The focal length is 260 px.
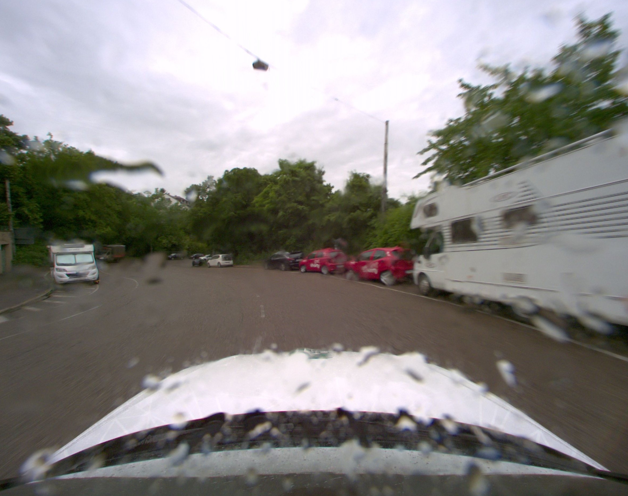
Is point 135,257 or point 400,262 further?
point 135,257

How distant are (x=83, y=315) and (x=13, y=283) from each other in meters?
16.3

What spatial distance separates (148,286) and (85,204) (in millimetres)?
35906

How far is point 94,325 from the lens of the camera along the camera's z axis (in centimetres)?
616

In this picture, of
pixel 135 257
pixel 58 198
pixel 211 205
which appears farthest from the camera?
pixel 135 257

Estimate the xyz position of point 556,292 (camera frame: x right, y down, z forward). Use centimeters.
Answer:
(390, 71, 428)

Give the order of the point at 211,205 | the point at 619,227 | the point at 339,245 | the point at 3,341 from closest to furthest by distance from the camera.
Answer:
the point at 619,227
the point at 3,341
the point at 339,245
the point at 211,205

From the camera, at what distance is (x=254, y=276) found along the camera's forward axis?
1624cm

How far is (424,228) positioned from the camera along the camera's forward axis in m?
8.05

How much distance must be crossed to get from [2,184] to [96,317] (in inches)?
1478

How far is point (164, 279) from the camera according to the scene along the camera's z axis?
16933mm

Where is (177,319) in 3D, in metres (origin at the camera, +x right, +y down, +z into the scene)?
(-3.43, 1.77, 6.36)

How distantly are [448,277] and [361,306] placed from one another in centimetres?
234

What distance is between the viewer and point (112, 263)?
42.7m

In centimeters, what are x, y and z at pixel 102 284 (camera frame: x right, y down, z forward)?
(-1344, 228, 1606)

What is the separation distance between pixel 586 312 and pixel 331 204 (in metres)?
17.8

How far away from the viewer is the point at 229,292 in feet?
34.3

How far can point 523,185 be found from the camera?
15.6 ft

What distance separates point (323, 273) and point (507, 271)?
10.5 meters

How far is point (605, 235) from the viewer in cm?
364

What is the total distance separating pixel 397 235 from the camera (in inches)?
578

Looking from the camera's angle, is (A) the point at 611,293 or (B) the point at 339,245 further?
(B) the point at 339,245

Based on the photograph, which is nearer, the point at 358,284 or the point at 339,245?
the point at 358,284
